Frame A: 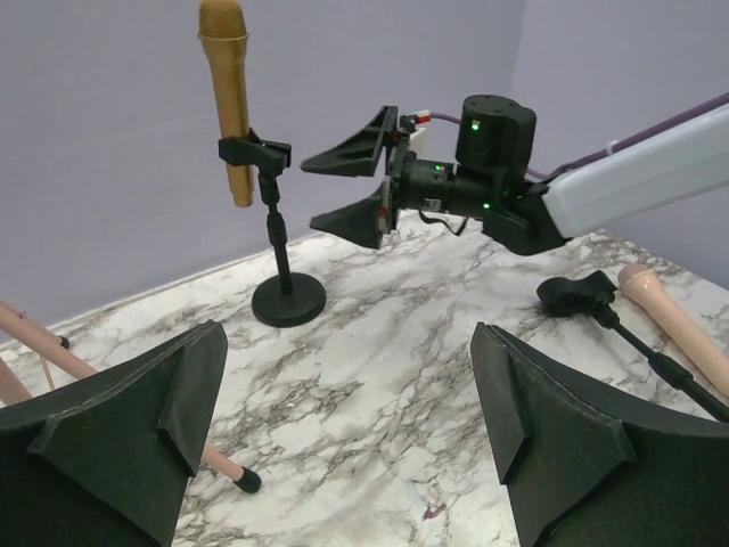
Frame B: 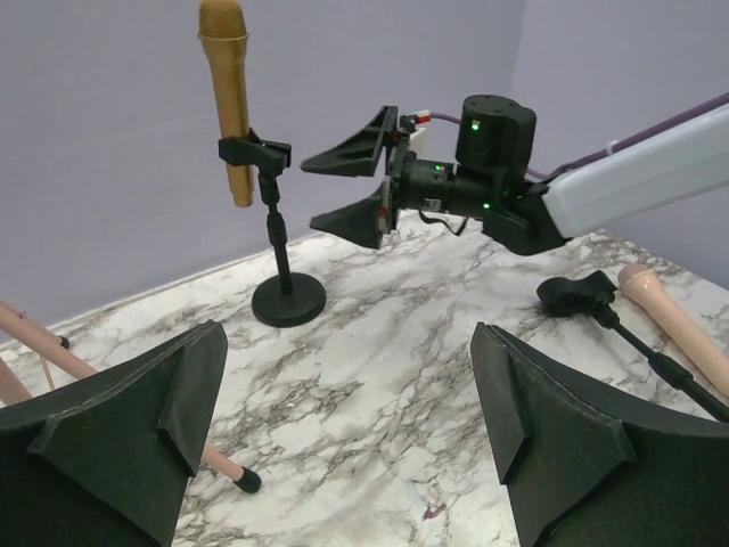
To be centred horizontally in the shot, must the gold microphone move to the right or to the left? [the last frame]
Right
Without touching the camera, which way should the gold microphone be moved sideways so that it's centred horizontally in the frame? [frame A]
Right
